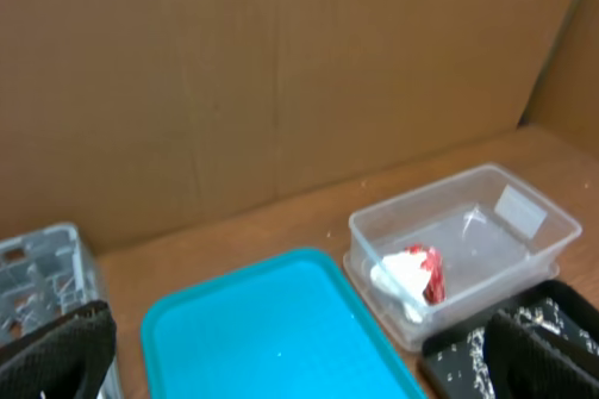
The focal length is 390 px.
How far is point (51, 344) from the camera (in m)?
0.072
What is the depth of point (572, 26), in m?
0.835
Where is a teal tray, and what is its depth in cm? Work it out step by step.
Location: (267, 332)
Opposite edges: (143, 323), (375, 323)
Span in the image = 375 - 143 = 232 px
Actual span ≈ 32.8 cm
Distance = focal length × actual span / span in the image = 390 × 32.8 / 232 = 55.1 cm
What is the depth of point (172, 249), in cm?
66.7
